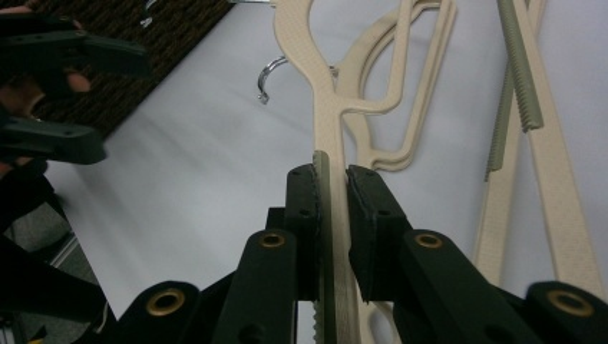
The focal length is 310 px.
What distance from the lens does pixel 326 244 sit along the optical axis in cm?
8.4

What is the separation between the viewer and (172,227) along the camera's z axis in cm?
25.6

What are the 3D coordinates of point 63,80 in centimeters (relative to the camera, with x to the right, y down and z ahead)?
(-17.2, -6.6, 22.2)

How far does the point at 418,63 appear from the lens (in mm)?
234

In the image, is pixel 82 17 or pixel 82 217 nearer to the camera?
pixel 82 17

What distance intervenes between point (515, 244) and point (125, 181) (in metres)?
0.32

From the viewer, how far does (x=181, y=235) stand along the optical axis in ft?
0.82

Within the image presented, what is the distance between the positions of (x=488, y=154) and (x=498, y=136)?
0.01 meters

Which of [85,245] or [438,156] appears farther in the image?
[85,245]

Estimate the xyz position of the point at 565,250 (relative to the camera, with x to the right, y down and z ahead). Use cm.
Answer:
(6.8, 2.0, 7.9)

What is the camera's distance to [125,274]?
0.830ft

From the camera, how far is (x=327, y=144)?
96 millimetres

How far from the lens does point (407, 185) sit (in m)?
0.20

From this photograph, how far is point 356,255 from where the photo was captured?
82 millimetres

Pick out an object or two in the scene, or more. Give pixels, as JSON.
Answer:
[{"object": "cream hanger", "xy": [323, 108]}]

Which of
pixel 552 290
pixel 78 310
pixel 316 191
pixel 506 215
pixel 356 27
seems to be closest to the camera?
pixel 552 290

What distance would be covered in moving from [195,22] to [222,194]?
0.708ft

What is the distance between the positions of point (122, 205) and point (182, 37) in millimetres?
192
